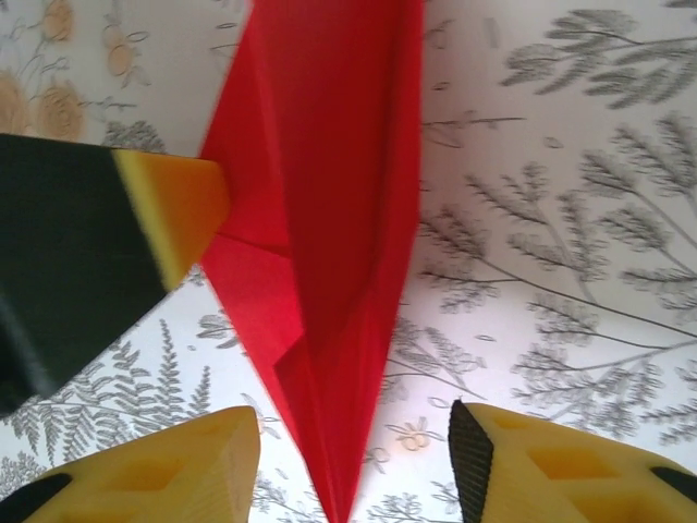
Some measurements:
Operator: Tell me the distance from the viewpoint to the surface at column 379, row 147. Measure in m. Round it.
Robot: 0.13 m.
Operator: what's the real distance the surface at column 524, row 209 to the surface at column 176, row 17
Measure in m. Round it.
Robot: 0.14 m.
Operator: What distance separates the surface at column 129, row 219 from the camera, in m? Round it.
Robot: 0.10 m.
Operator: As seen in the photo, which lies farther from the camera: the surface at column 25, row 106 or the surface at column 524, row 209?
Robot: The surface at column 25, row 106.
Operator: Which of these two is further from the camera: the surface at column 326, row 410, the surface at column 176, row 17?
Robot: The surface at column 176, row 17.
